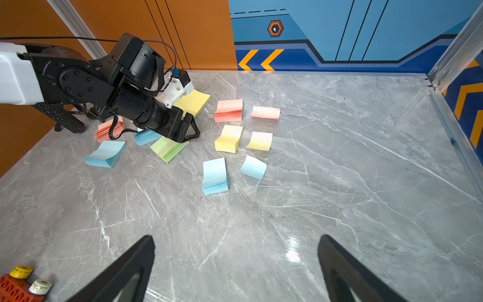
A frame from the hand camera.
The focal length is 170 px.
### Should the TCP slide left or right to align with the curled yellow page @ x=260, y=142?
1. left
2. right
2. right

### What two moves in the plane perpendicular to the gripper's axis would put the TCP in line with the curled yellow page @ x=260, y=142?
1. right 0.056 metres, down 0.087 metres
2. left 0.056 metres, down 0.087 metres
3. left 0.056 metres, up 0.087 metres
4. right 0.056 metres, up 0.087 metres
1. right 0.056 metres, down 0.087 metres

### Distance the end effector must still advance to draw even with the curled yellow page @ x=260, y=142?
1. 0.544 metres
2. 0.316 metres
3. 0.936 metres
2. 0.316 metres

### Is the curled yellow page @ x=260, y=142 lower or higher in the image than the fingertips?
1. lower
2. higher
2. higher

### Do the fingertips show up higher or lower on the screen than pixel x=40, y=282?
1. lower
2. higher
2. higher

